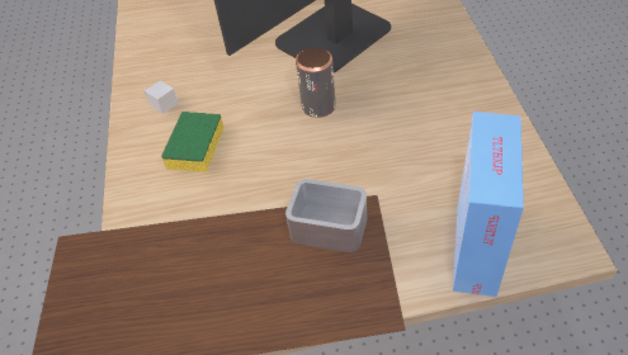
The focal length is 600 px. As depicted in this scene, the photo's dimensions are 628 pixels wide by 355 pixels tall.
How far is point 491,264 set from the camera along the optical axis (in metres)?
0.809

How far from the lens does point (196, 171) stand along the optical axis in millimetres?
1082

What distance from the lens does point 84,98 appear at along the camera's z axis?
265.3 cm

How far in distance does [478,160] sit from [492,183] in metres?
0.040

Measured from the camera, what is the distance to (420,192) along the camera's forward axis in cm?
101.0

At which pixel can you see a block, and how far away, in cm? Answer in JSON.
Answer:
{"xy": [161, 96], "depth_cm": 115.9}

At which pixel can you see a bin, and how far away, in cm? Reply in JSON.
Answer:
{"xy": [327, 208], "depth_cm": 100.0}

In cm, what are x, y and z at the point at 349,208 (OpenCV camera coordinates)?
(5.9, 5.1, 98.7)

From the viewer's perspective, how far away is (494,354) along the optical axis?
69.55 inches

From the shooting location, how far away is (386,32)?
128.9 centimetres

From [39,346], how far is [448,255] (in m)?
0.601

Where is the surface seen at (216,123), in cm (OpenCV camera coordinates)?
(-17.4, -9.8, 110.6)

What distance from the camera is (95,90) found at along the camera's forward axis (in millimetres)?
2680

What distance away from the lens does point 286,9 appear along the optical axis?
3.741 ft

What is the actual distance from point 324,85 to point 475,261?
440mm

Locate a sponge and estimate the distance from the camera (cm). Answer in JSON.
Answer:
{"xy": [193, 142], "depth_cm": 108.0}
